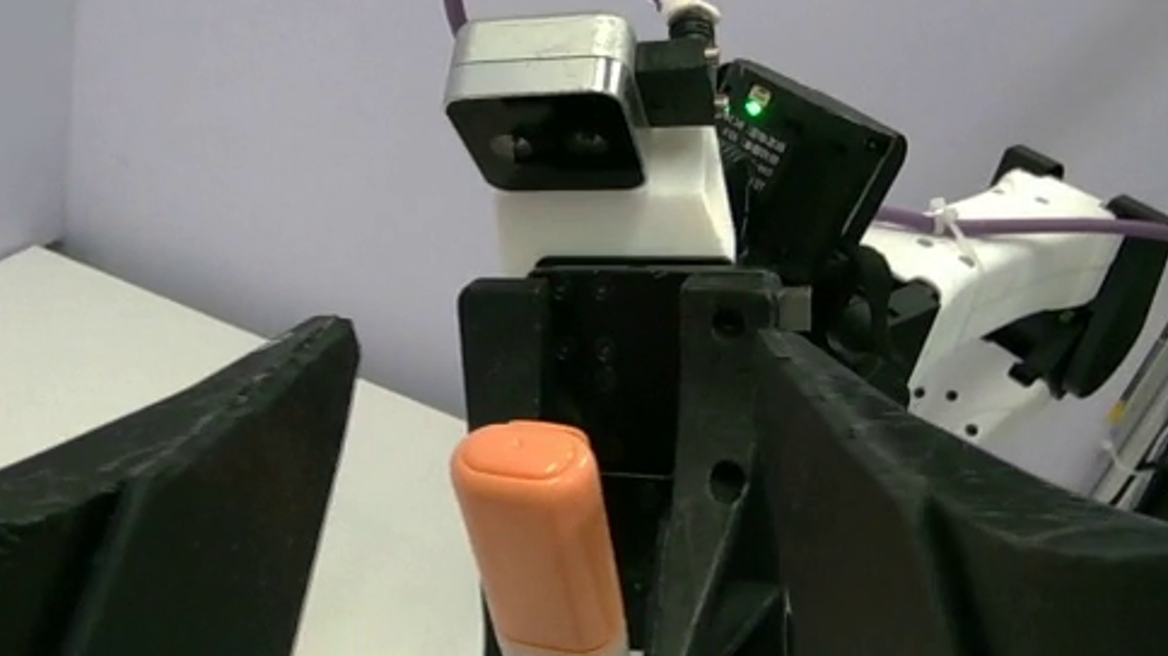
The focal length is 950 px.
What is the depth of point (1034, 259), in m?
0.434
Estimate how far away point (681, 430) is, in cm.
20.6
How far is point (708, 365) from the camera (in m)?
0.207
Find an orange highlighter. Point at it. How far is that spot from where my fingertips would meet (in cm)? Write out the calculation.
Where the fingertips would meet: at (547, 346), depth ≈ 14.9 cm
Orange highlighter: at (524, 473), depth ≈ 14.3 cm
Forward = object depth - fingertip depth = 14.3 - 14.9 = -0.6 cm
Right of the fingertips ≈ -0.3 cm
Down from the fingertips ≈ 1.9 cm
Straight-line distance = sqrt(forward^2 + right^2 + down^2) = sqrt((-0.6)^2 + (-0.3)^2 + 1.9^2) = 2.0 cm
